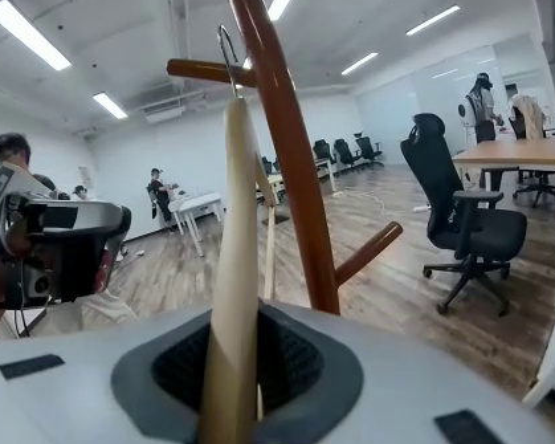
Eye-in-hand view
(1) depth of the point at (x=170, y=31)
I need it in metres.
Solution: Roughly 1.855 metres.
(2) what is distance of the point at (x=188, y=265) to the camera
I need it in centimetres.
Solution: Around 250.3 centimetres.
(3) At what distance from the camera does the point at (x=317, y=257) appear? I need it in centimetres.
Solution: Around 19.5 centimetres.
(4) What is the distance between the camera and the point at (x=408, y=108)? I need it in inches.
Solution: 171.0 inches, roughly.
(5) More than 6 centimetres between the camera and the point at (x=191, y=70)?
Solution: yes
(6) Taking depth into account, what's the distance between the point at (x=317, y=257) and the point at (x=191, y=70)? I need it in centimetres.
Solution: My estimate is 21.4 centimetres.
